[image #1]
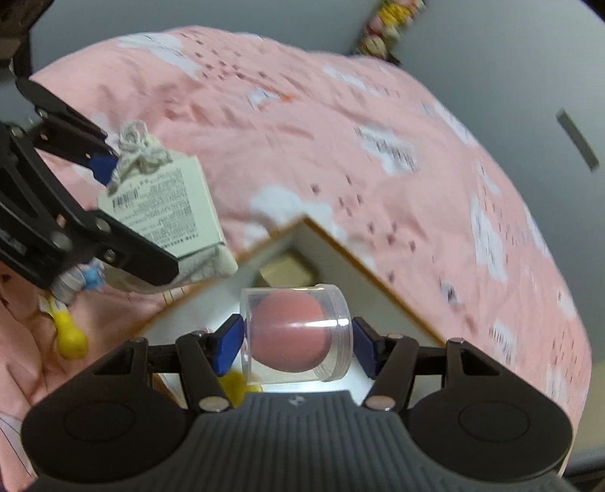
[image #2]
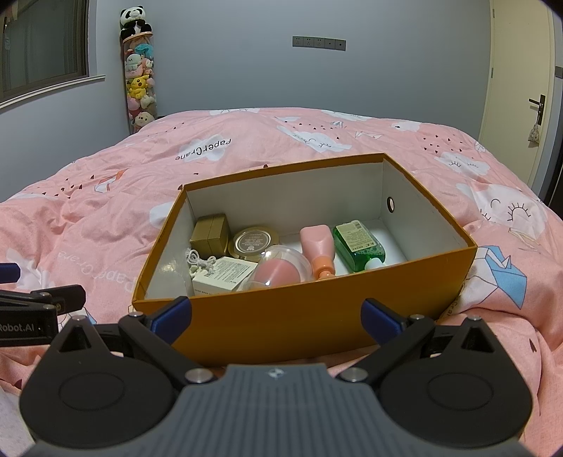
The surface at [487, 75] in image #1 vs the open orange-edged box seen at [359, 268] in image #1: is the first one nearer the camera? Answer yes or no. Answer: no
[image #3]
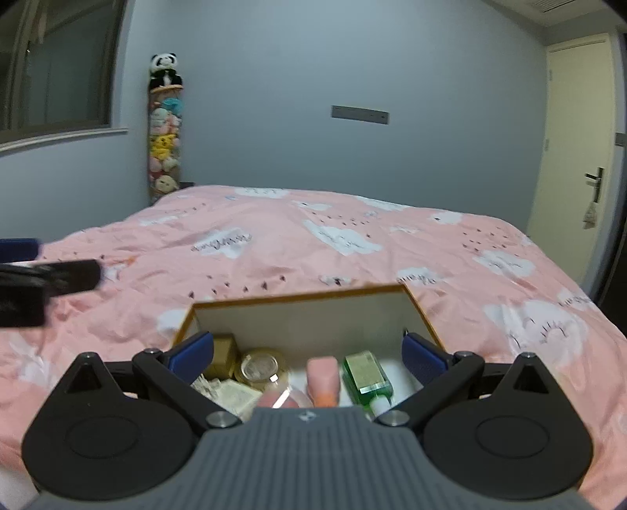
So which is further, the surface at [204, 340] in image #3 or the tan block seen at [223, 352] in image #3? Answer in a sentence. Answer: Of the surface at [204, 340] in image #3 and the tan block seen at [223, 352] in image #3, the one farther from the camera is the tan block seen at [223, 352] in image #3.
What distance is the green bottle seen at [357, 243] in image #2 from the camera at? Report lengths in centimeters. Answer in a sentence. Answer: The distance between the lens and the green bottle seen at [357, 243] in image #2 is 33.8 centimeters.
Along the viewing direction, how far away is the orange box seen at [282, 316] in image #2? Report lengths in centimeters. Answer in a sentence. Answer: Along the camera's viewing axis, the orange box seen at [282, 316] in image #2 is 20.5 centimeters out.
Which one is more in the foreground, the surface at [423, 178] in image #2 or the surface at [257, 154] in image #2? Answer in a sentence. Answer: Of the surface at [423, 178] in image #2 and the surface at [257, 154] in image #2, the camera is closer to the surface at [423, 178] in image #2.
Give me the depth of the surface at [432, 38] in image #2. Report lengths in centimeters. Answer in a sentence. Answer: In camera coordinates, the surface at [432, 38] in image #2 has a depth of 151.0 centimeters.
